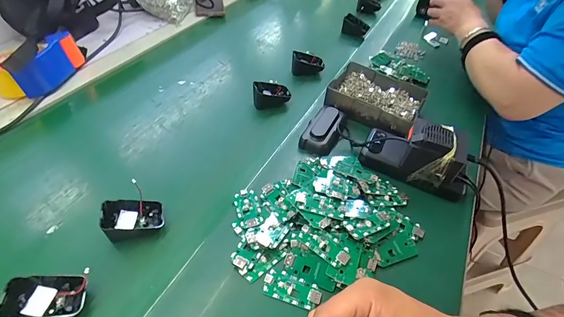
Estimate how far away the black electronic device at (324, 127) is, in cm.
54.0
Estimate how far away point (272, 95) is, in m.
0.59
